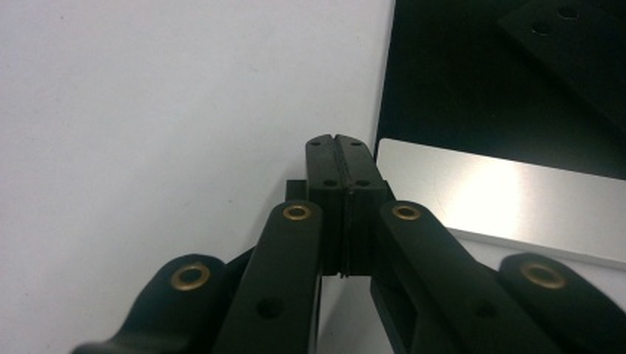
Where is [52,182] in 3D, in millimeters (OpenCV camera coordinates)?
(-93, 2, 113)

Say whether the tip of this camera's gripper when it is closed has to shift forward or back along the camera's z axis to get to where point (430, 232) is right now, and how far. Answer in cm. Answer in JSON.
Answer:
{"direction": "back", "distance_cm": 4.0}

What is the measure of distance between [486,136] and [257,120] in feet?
0.275

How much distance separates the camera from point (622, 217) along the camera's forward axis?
108 millimetres

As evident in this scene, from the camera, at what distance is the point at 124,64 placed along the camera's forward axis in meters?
0.139

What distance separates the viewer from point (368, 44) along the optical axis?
145 mm

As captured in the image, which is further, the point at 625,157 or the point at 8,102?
the point at 8,102

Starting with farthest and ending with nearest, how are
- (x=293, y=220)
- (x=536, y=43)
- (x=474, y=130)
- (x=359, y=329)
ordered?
(x=536, y=43) → (x=474, y=130) → (x=359, y=329) → (x=293, y=220)

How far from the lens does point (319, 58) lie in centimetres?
14.1

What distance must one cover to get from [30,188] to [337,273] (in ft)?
0.368

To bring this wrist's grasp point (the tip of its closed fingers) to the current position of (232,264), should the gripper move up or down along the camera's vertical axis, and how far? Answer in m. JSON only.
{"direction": "down", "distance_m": 0.023}

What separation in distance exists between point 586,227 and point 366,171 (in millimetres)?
82

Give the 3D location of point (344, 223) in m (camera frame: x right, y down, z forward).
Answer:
(0.008, 0.012, 0.081)

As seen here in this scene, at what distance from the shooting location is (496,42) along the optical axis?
5.57 inches

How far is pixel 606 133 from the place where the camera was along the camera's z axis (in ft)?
0.390

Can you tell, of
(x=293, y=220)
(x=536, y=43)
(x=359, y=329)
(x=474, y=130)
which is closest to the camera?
(x=293, y=220)

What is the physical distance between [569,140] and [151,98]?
0.161m

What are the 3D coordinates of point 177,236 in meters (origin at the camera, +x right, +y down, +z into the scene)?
(-0.044, 0.019, 0.105)

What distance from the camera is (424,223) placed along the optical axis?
7.1 cm

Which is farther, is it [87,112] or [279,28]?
[279,28]

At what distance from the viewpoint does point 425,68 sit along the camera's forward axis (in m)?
0.135

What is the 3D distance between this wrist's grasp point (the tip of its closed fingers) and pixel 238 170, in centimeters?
3.3

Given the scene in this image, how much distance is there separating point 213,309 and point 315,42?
125 mm

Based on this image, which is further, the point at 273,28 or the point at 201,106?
the point at 273,28

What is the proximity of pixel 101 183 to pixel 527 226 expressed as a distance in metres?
0.146

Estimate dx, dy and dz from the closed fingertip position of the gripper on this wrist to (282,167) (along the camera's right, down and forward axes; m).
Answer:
(-0.016, 0.001, 0.009)

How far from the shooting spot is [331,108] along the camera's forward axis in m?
0.129
